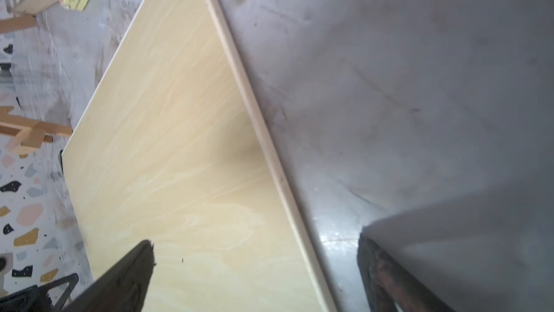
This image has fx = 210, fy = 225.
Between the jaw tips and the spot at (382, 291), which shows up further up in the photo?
The jaw tips are further up in the photo.
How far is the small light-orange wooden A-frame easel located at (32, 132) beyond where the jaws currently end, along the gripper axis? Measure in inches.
8 inches along the approach axis.
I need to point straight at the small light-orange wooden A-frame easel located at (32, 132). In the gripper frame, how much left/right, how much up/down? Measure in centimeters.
You'd move 33 centimeters to the left and 5 centimeters down.
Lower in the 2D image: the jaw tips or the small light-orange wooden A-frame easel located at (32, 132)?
In the 2D image, the jaw tips appear lower than the small light-orange wooden A-frame easel located at (32, 132).
